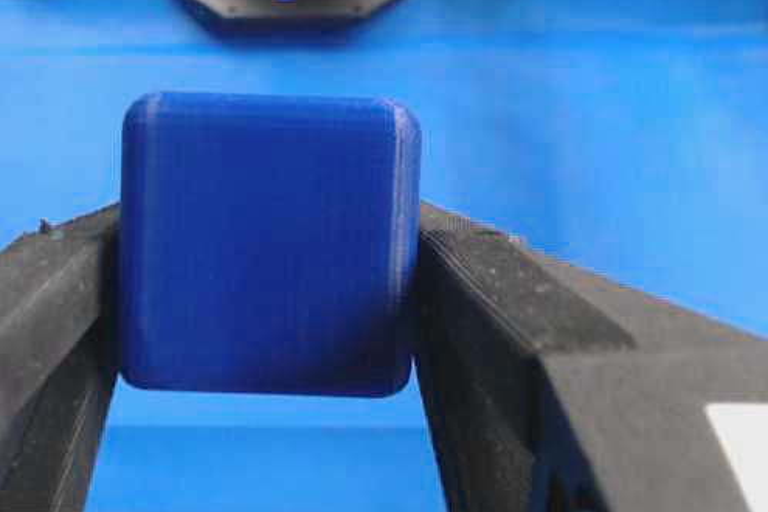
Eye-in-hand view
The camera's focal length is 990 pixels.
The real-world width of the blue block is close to 4.2 cm.
